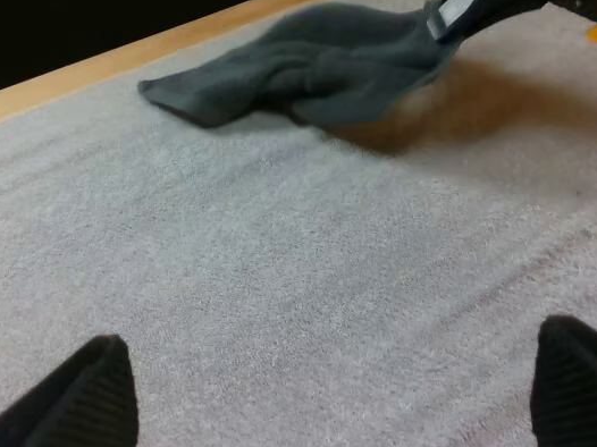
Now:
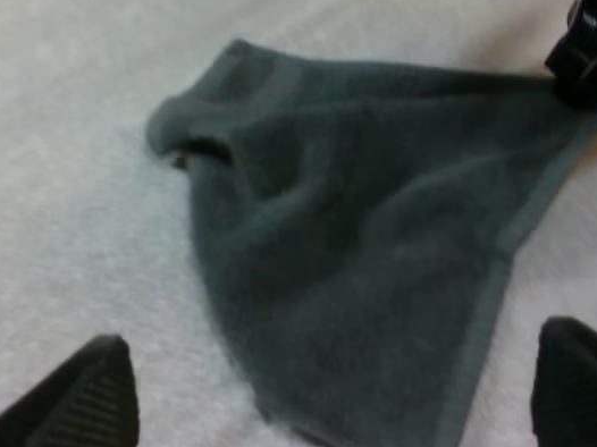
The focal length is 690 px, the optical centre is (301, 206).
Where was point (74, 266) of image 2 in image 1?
[174, 361]
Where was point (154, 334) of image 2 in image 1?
[243, 436]
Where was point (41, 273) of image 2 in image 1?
[143, 366]
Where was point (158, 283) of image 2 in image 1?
[250, 385]
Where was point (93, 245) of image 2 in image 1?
[193, 343]
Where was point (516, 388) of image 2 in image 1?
out of view
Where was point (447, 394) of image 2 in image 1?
out of view
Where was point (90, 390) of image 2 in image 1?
on the gripper
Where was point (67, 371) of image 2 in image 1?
on the gripper
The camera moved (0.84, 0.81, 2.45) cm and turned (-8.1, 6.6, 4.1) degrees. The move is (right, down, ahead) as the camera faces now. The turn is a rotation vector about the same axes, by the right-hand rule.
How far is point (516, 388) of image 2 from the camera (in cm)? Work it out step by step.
Match in image 1: out of view, so can't triangulate
Estimated depth ≈ 35.8 cm
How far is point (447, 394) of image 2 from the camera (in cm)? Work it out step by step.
Match in image 1: out of view, so can't triangulate
Estimated depth ≈ 35.6 cm
